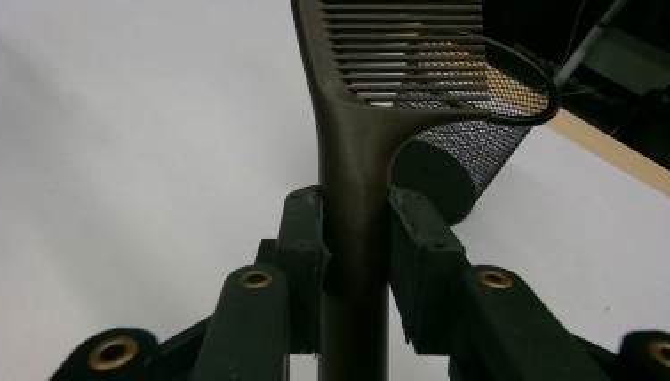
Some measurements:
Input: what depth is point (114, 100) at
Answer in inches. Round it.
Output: It's 11in away.
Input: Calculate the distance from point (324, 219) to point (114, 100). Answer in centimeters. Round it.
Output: That's roughly 27cm.
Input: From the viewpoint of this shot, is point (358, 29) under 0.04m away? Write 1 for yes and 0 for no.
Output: 0
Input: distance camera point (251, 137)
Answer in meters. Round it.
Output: I'd estimate 0.29m.
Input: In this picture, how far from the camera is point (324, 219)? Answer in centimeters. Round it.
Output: Close to 9cm.
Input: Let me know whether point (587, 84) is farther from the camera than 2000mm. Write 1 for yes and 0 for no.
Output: 0
